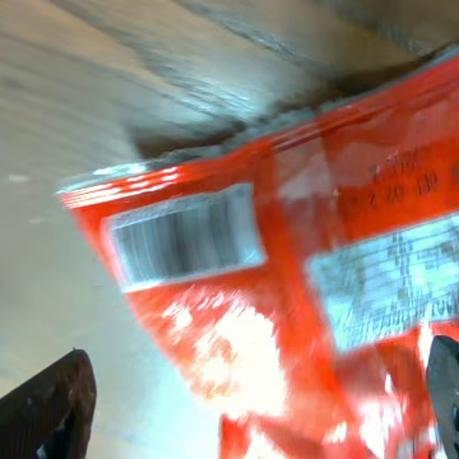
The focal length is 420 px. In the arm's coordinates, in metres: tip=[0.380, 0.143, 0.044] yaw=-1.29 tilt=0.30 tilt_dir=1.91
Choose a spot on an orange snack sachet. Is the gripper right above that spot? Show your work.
Orange snack sachet: at (295, 247)
Where the gripper would land: (283, 297)
Gap right in the image: about 0.002 m
Gap up in the image: about 0.017 m
Image right, in the arm's axes = (cos(yaw), sin(yaw)) = (cos(-1.29), sin(-1.29)) = (0.277, -0.961)
Image up, in the arm's axes = (-sin(yaw), cos(yaw)) = (0.961, 0.277)
Move = gap right * image right + gap up * image up = 0.002 * (0.277, -0.961) + 0.017 * (0.961, 0.277) = (0.017, 0.003) m
Target = tip + move = (0.380, 0.143) + (0.017, 0.003) = (0.397, 0.146) m
Distance to move = sqrt(0.017^2 + 0.003^2) = 0.017 m
Lined up (within 0.02 m)? 0.017 < 0.02, so yes
